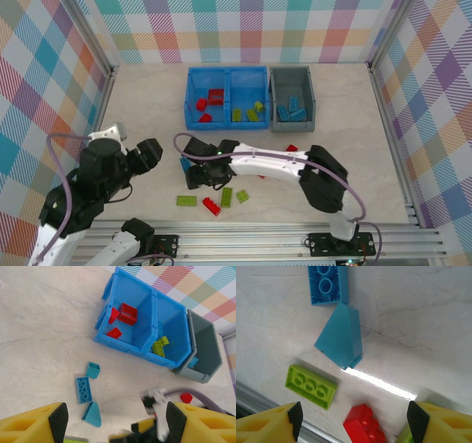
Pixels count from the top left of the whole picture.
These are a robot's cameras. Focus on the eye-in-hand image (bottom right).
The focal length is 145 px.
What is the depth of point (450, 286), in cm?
12.1
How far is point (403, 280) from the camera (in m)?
0.130
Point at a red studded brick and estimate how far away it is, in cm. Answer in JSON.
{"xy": [363, 426], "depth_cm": 14.2}
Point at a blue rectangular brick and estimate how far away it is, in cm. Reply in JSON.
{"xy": [326, 285], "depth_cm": 13.5}
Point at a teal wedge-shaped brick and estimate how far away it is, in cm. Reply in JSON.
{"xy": [341, 339], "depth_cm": 12.6}
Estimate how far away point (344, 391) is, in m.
0.174
